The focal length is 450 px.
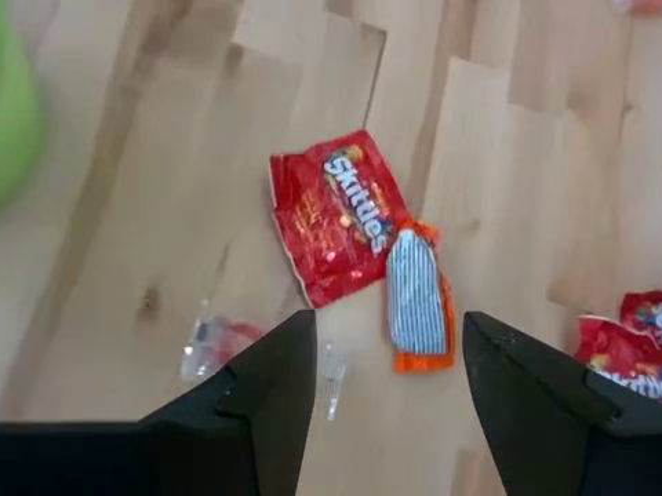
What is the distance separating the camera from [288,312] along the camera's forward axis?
23.3cm

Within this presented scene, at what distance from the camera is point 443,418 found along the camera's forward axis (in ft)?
0.78

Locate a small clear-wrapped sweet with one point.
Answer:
(211, 343)

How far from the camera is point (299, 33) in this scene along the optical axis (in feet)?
0.88

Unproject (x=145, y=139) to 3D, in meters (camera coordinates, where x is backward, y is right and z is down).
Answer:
(-0.238, -0.097, -0.057)

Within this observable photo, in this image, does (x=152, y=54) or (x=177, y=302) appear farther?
(x=152, y=54)

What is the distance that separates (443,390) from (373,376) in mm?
40

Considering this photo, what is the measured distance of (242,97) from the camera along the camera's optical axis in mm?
253

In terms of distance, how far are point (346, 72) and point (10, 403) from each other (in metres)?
0.24

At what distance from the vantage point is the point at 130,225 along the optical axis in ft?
0.75

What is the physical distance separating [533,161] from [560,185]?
2.4cm

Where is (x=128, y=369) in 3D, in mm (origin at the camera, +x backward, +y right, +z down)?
(-214, -95, 58)

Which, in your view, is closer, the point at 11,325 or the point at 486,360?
the point at 486,360

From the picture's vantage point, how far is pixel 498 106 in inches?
11.23

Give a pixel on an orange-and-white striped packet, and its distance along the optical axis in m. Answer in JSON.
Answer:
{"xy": [417, 295], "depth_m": 0.227}

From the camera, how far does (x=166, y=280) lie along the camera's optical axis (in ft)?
0.74

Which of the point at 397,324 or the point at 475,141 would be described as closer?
the point at 397,324

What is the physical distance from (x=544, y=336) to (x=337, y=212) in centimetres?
14.3

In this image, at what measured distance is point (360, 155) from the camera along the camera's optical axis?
0.25 metres
